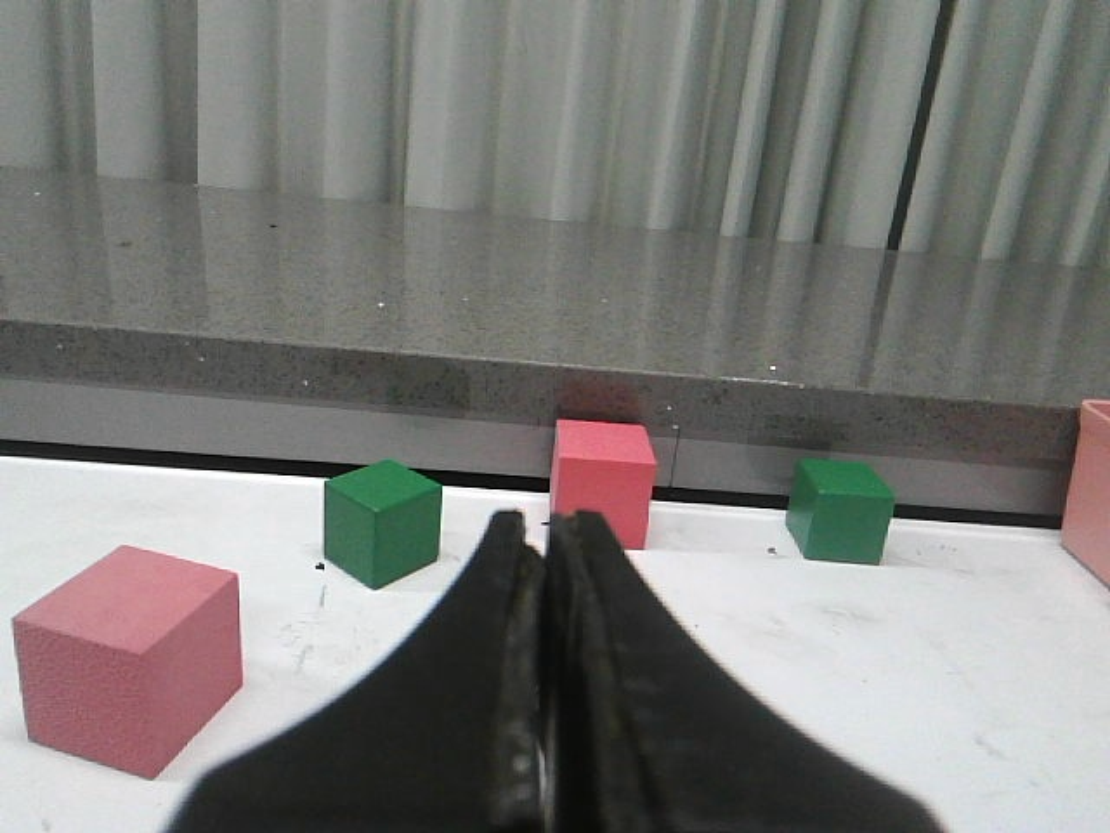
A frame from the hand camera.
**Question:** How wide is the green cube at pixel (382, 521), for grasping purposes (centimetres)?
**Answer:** 6.4 centimetres

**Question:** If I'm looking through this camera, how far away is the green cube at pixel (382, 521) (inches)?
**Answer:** 18.0 inches

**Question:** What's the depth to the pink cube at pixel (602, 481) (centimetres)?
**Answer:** 51.6 centimetres

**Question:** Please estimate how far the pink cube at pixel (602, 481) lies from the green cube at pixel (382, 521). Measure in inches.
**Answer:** 5.3 inches

